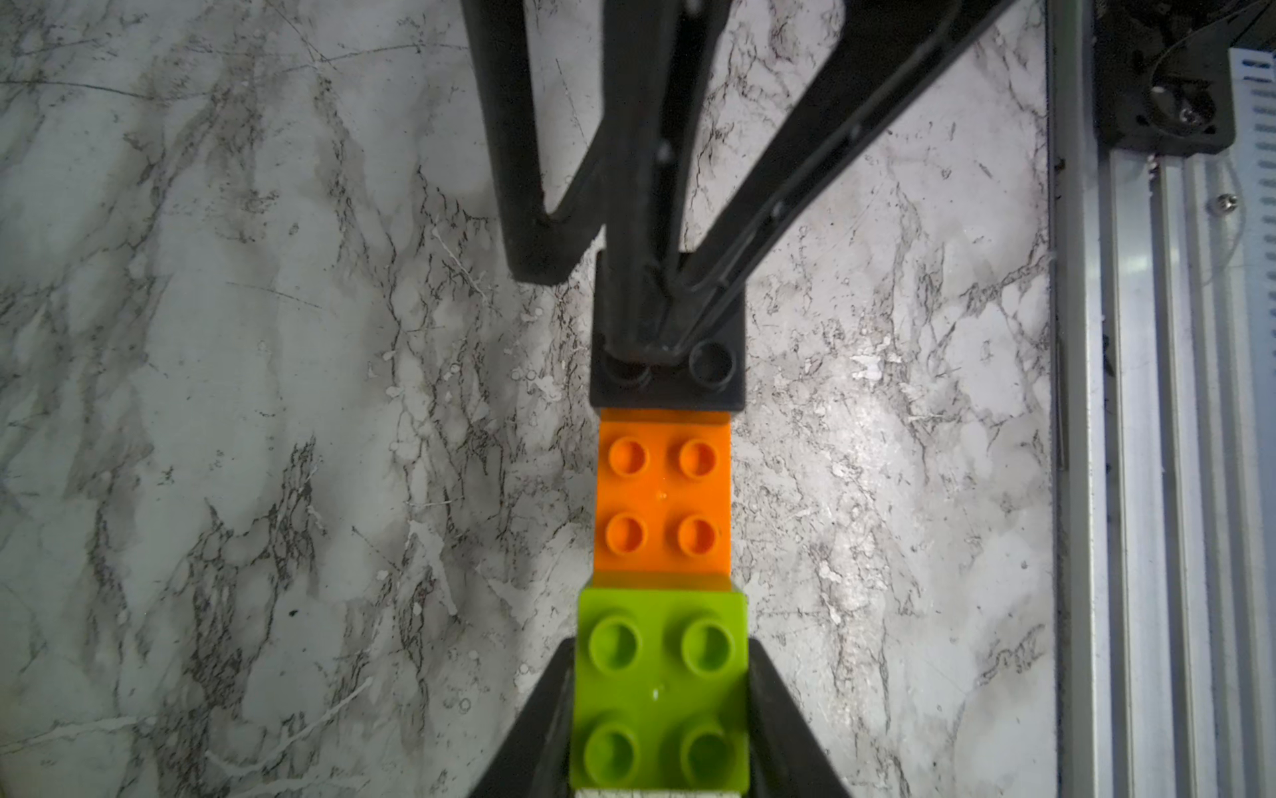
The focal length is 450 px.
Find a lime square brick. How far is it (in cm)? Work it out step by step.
Position in the image: (662, 644)
Edges: (575, 687), (746, 690)
Apparent span = √((746 - 575)² + (690 - 687)²) = 171 px
True span ≈ 3.0 cm
Distance = focal length × true span / apparent span = 450 × 3.0 / 171 = 7.9 cm
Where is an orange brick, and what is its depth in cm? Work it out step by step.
Position in the image: (662, 513)
Edges: (597, 490), (730, 493)
Apparent span = √((730 - 597)² + (493 - 490)²) = 133 px
True span ≈ 2.8 cm
Distance = focal length × true span / apparent span = 450 × 2.8 / 133 = 9.5 cm
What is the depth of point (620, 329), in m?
0.08
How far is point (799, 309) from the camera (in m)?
0.24
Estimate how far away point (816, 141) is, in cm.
6.6
